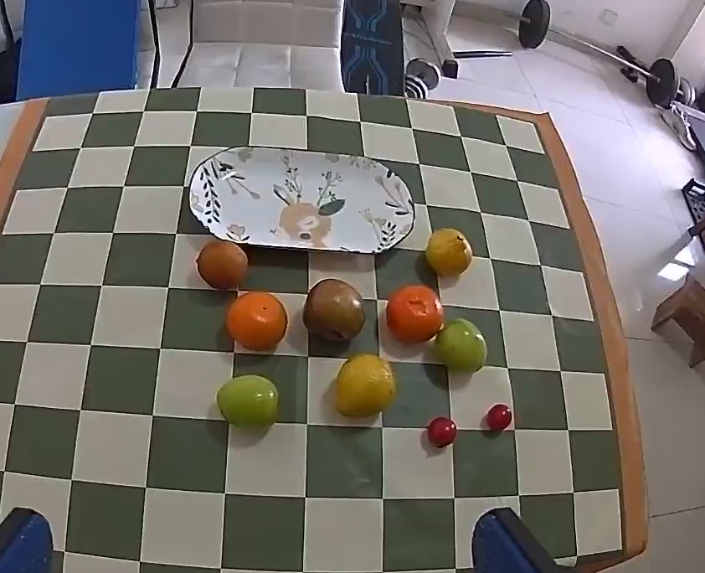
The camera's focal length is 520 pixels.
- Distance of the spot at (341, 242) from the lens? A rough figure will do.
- Depth: 616 mm.
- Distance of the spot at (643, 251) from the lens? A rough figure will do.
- Depth: 1824 mm.
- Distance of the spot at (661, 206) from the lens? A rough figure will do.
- Depth: 2012 mm.
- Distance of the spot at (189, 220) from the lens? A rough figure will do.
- Depth: 603 mm.
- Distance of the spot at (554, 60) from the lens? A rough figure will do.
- Depth: 2405 mm.
